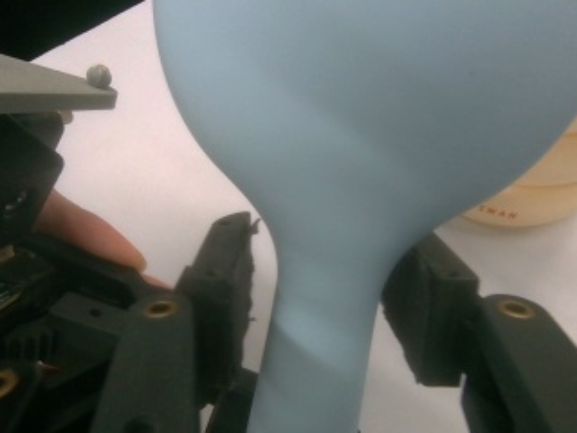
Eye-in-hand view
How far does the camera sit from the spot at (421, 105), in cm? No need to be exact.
I'd estimate 6 cm.
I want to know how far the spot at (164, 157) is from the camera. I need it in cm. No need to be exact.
Its depth is about 28 cm.
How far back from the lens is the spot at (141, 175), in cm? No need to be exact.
Its depth is about 27 cm.
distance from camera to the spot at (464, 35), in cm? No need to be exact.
About 5 cm.
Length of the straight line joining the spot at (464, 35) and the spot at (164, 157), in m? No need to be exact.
Roughly 0.25 m in a straight line.
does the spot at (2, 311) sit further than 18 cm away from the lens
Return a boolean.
False
